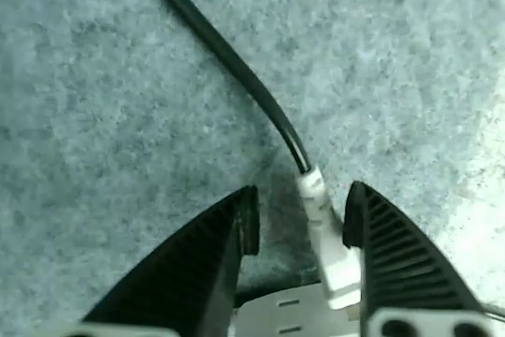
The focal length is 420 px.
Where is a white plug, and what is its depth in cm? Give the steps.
Location: (339, 266)
Edge pixels: (313, 169), (350, 304)
Span in pixels = sqrt((350 - 313)^2 + (304 - 169)^2) = 140 px
True span ≈ 4.1 cm
Depth = focal length * true span / span in pixels = 420 * 4.1 / 140 = 12.3 cm
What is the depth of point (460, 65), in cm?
12.8
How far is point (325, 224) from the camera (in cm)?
12.7
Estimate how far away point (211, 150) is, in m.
0.130
